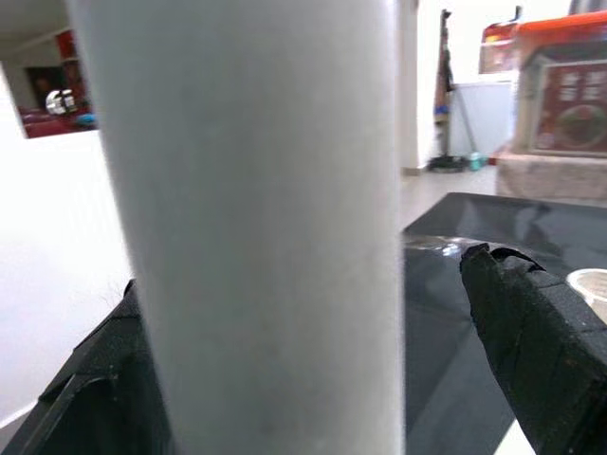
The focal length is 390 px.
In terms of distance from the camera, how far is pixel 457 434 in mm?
253

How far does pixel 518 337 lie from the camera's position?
7.3cm

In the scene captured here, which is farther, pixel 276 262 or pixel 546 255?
pixel 546 255

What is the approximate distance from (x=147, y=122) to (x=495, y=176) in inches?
39.86

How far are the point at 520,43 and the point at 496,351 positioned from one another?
3.240 ft

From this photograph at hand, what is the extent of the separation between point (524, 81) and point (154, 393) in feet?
3.391

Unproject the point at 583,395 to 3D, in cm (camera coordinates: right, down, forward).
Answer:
(4.3, 2.6, 5.9)

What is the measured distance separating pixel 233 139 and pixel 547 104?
3.328 ft

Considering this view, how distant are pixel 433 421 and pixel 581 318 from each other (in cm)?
23.5

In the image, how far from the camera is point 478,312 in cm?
8.9

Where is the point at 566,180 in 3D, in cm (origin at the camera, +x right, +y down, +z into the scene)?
(58.5, -9.9, 85.5)

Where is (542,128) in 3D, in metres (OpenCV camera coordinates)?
(0.545, -0.222, 0.879)

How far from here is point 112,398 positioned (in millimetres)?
62

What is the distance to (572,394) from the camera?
0.061 m

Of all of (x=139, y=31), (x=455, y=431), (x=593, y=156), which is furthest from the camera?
(x=593, y=156)

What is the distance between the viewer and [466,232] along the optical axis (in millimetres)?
578

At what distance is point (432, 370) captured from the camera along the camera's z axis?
12.11 inches

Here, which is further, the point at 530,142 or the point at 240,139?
the point at 530,142

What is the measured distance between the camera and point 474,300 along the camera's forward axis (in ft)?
0.299

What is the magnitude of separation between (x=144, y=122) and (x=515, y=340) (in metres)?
0.076

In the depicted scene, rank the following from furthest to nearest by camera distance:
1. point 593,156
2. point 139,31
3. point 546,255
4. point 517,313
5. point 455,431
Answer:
1. point 593,156
2. point 546,255
3. point 455,431
4. point 517,313
5. point 139,31

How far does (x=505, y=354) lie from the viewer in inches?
3.05

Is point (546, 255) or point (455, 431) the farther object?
point (546, 255)
